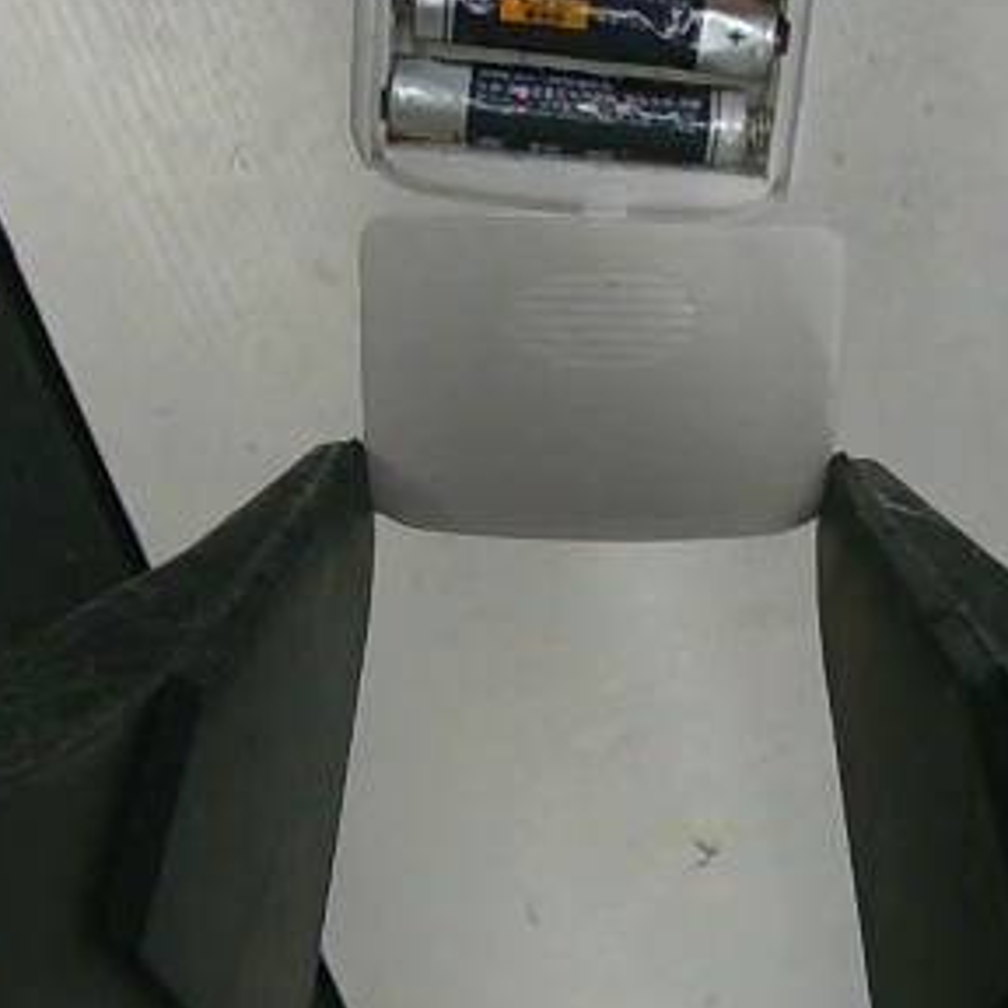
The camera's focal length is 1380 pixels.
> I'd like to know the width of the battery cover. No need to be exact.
Probably around 33 millimeters.
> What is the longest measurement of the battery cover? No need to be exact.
Estimated 47 millimeters.
